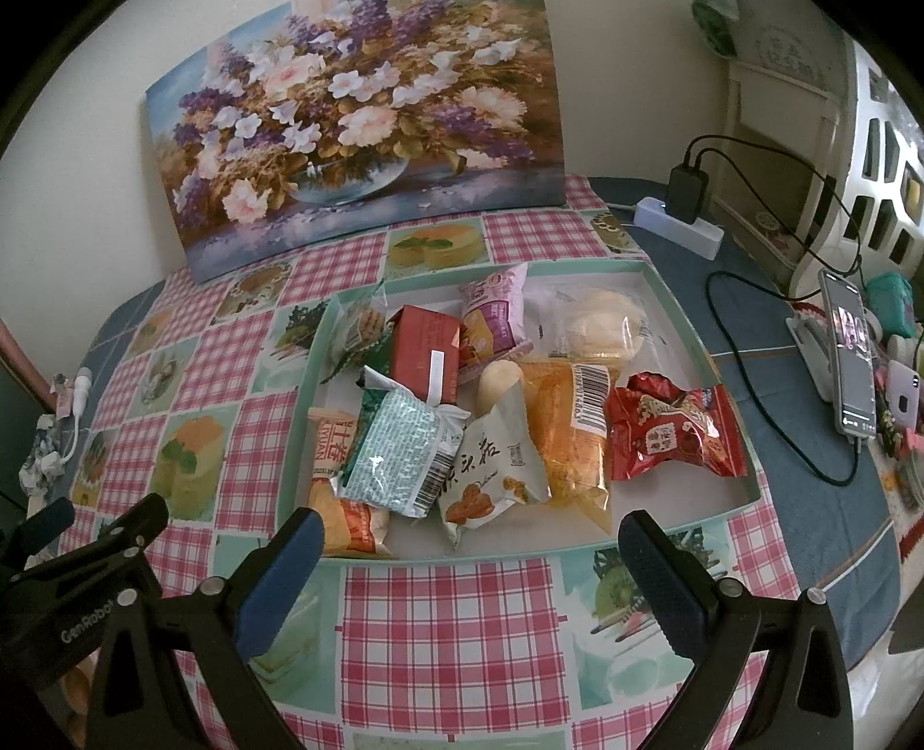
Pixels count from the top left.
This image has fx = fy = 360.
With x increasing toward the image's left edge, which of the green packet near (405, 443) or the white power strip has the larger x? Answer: The green packet.
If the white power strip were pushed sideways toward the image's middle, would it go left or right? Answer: Left.
